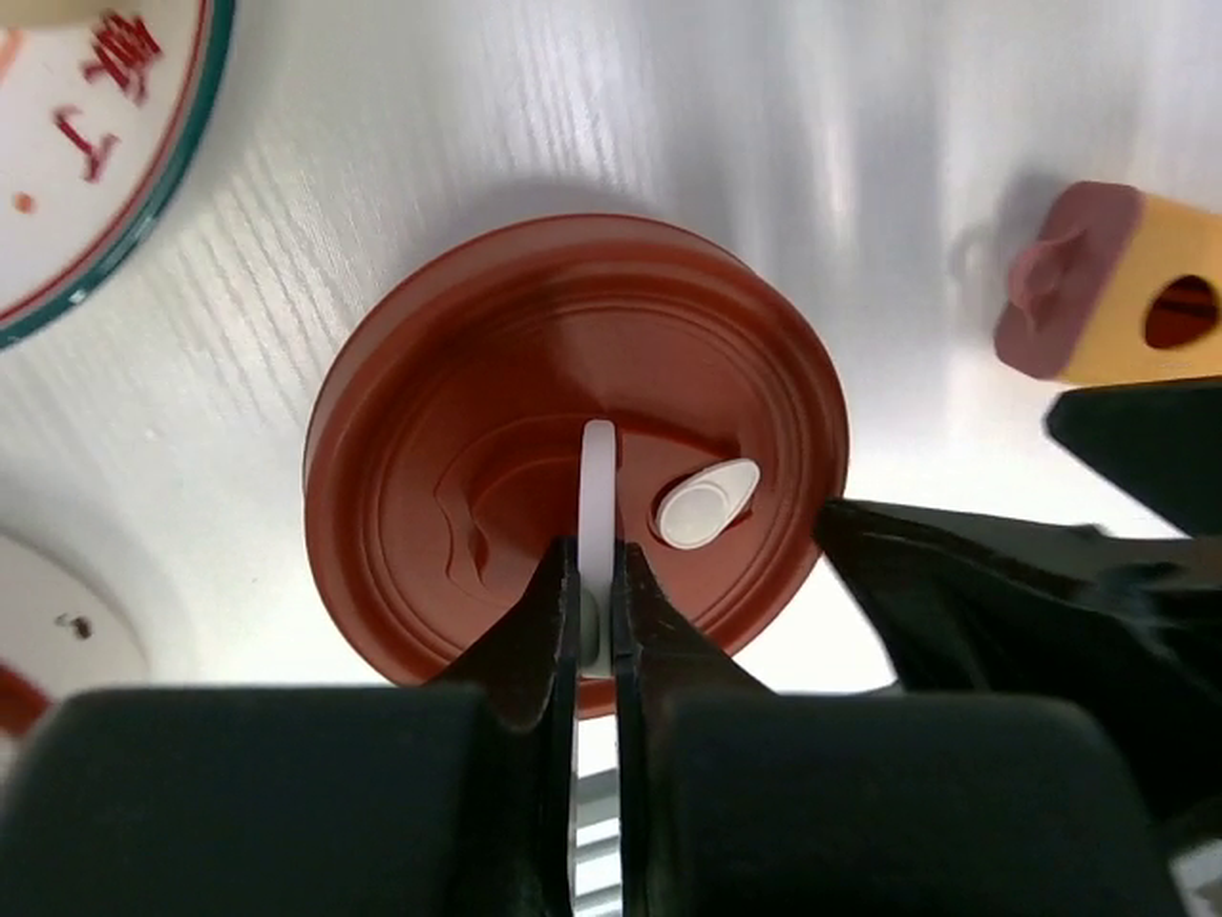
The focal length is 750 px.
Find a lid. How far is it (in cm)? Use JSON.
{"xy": [558, 323], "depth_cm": 13.2}
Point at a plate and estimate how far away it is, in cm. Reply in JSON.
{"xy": [107, 96], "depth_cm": 14.0}
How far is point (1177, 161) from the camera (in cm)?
20.5
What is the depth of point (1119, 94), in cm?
19.3
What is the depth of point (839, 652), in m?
0.264
